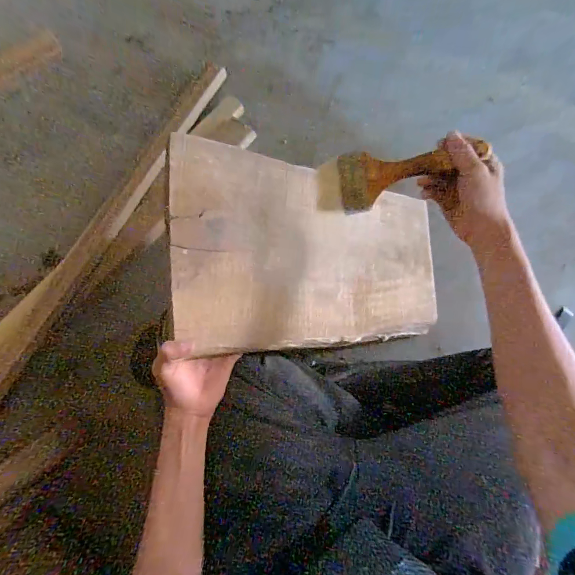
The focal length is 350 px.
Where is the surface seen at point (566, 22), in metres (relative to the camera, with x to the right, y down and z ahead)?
(0.553, -0.524, 0.698)

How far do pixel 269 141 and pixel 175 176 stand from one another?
31.7cm

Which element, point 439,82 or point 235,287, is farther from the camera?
point 439,82

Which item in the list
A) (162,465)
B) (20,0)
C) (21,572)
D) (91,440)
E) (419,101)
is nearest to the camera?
(162,465)

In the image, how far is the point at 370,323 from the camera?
19.39 inches

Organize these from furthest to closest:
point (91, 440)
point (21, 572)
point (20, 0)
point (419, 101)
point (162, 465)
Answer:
point (20, 0) > point (419, 101) > point (91, 440) > point (21, 572) > point (162, 465)

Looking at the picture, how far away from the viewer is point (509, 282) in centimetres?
32.3

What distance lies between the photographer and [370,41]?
0.682 metres

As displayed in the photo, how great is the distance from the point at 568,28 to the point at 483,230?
678 mm

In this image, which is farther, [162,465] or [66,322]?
[66,322]

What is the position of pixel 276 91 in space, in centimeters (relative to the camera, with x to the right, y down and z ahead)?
(-2.0, -37.0, 66.7)

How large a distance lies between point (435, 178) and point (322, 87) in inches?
15.72

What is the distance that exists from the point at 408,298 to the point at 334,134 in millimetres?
332

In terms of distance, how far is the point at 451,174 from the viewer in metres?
0.364

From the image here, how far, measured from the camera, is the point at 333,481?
38.3 centimetres

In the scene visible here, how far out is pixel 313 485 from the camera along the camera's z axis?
0.380 m

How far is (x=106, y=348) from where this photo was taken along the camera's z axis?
0.602 m

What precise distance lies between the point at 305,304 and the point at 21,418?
444mm

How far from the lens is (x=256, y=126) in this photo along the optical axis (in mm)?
650

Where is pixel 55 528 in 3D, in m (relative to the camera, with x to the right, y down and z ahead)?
(-0.315, 0.327, 0.478)

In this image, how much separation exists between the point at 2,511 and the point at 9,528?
23 mm

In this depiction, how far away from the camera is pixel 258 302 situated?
15.92 inches

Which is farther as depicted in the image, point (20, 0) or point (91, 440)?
point (20, 0)
